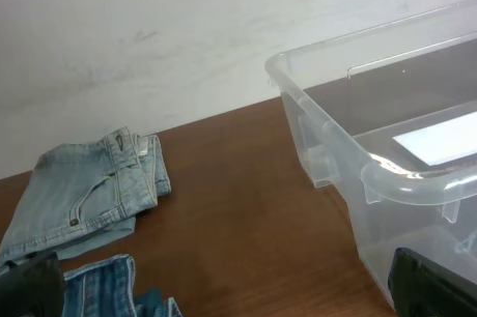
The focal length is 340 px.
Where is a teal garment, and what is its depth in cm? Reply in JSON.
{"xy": [102, 310], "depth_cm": 23.5}
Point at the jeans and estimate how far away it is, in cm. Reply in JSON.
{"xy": [100, 180], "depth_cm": 47.1}
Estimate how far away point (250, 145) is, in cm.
50.7
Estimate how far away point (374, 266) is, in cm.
26.3
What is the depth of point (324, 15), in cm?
58.1
